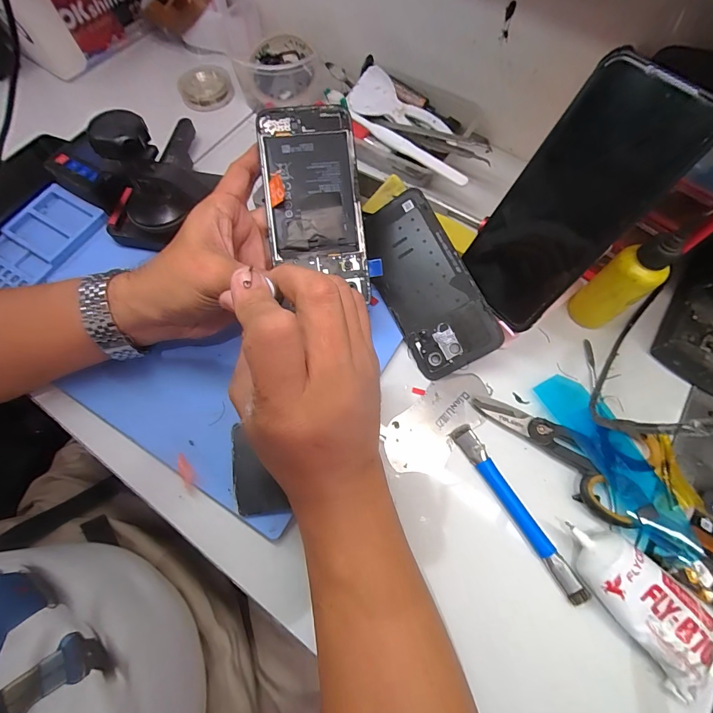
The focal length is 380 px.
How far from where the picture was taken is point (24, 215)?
368 millimetres

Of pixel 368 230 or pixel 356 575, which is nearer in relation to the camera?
pixel 356 575

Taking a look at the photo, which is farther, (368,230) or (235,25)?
(235,25)

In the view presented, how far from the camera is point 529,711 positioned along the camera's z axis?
0.790ft

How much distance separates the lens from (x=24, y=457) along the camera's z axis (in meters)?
0.76

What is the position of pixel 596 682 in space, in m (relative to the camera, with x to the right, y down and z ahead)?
(0.154, 0.209, 0.242)

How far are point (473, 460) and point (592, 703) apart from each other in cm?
16.0

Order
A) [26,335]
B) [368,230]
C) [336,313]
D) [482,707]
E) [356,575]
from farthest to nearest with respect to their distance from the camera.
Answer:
[368,230] > [26,335] > [482,707] > [356,575] > [336,313]

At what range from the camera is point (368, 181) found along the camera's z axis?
379 millimetres

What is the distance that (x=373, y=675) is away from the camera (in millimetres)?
196

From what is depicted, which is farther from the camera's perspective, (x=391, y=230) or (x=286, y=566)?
(x=391, y=230)

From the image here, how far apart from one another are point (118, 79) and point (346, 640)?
644 millimetres

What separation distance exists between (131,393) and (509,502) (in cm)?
31.4

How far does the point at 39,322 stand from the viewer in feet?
0.88

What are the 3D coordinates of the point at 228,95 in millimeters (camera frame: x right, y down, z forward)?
(-152, -310, 448)

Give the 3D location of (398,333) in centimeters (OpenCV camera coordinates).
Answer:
(3.7, -2.0, 32.9)

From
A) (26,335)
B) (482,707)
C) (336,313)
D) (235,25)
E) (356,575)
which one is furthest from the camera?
(235,25)

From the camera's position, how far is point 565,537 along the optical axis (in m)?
0.28

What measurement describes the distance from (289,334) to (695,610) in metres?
0.31

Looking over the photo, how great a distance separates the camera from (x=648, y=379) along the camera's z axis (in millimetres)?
320

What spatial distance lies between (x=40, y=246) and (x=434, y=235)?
36.6cm

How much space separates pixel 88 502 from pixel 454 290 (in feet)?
1.56

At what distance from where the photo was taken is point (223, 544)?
27.8 cm
